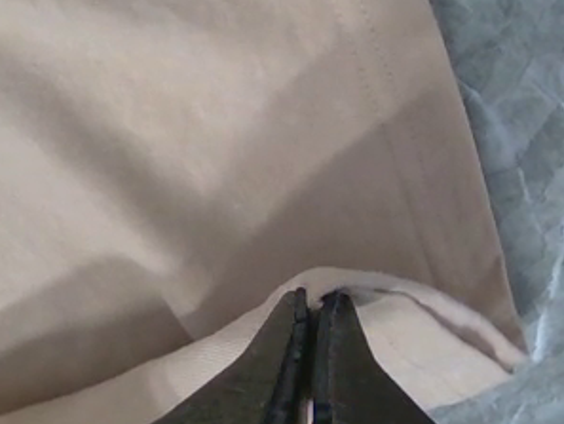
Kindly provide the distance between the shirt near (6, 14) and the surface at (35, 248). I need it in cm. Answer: 7.0 centimeters
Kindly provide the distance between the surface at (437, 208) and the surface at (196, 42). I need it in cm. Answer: 7.9 centimeters
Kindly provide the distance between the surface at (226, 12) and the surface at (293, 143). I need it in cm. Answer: 3.9 centimeters
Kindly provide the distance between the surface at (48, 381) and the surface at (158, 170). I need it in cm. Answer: 9.3 centimeters
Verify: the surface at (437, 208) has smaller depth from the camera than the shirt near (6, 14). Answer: Nope
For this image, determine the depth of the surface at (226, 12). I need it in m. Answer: 0.177 meters
